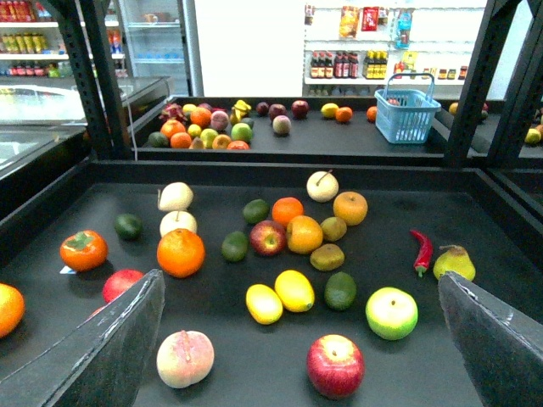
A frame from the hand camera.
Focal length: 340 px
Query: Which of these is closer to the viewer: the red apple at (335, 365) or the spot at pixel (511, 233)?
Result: Looking at the red apple at (335, 365) and the spot at pixel (511, 233), what sits nearer the lens is the red apple at (335, 365).
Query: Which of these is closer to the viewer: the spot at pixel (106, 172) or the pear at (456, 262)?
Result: Looking at the spot at pixel (106, 172) and the pear at (456, 262), what sits nearer the lens is the pear at (456, 262).
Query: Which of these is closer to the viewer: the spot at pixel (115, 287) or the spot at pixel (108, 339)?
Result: Looking at the spot at pixel (115, 287) and the spot at pixel (108, 339), what sits nearer the lens is the spot at pixel (108, 339).
